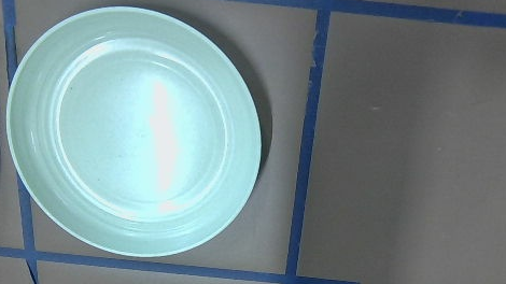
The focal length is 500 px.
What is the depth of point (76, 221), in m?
0.418
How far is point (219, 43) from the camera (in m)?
0.382
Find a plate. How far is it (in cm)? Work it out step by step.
Pixel: (135, 133)
Edges: (8, 131), (258, 131)
Span in the image = 258 − 8 = 250 px
Actual span ≈ 19.4 cm
Distance from the camera = focal length × actual span ÷ span in the image = 500 × 19.4 ÷ 250 = 38.8 cm
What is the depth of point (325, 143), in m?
0.410
